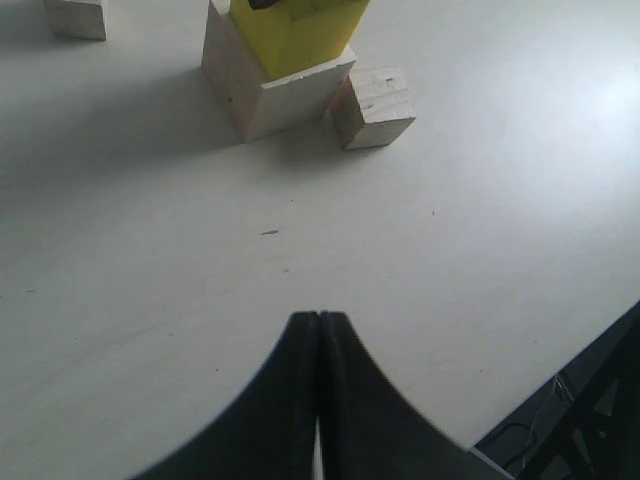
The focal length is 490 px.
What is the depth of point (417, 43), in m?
0.494
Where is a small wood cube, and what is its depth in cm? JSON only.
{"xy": [372, 107], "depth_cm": 39.2}
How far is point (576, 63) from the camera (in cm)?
55.6
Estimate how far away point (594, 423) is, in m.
0.489
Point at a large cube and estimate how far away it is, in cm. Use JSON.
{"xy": [263, 105], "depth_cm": 35.4}
